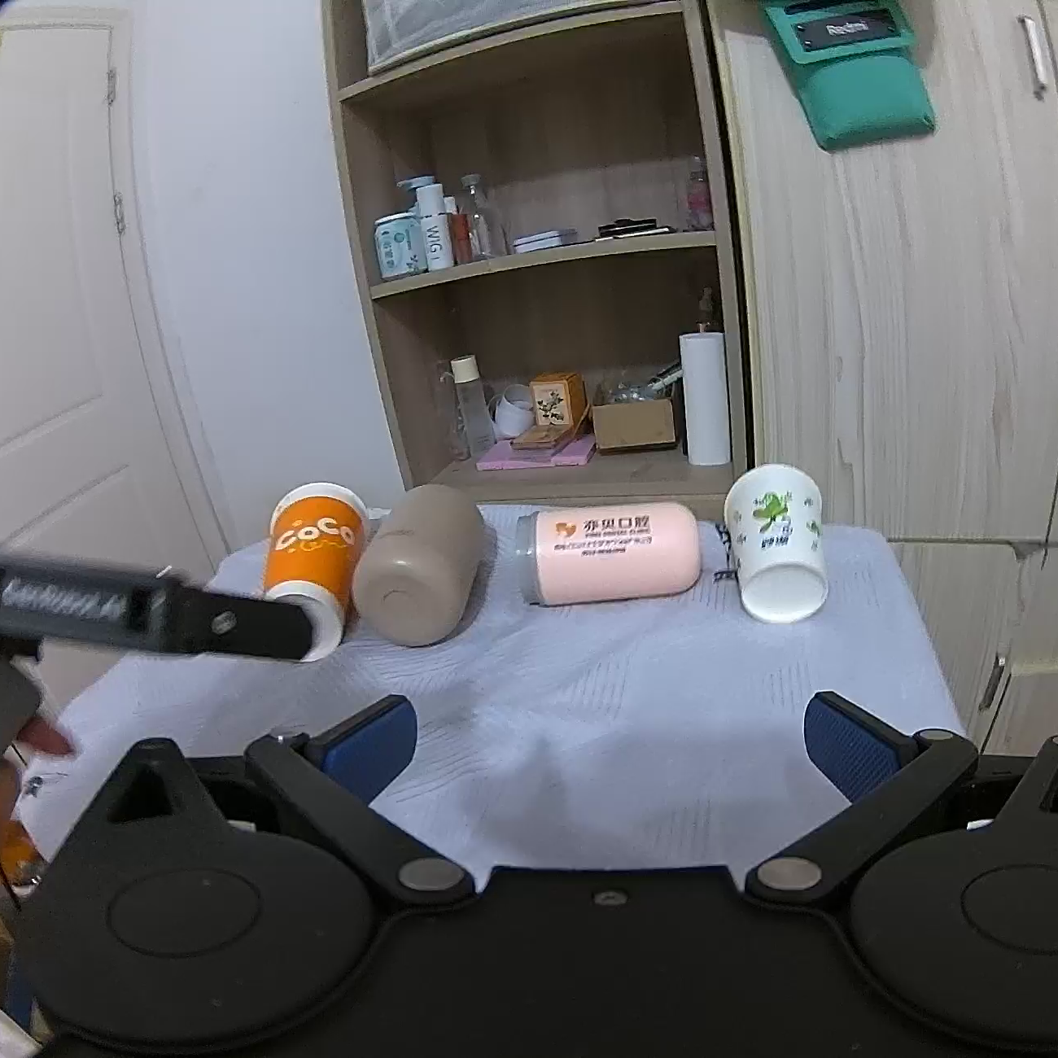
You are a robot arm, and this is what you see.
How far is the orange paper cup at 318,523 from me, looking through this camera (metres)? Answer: Maybe 0.411 metres.
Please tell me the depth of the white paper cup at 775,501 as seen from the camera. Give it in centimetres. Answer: The white paper cup at 775,501 sits about 36.0 centimetres away.
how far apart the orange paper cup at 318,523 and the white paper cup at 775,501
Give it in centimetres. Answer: Straight line: 31.8 centimetres.
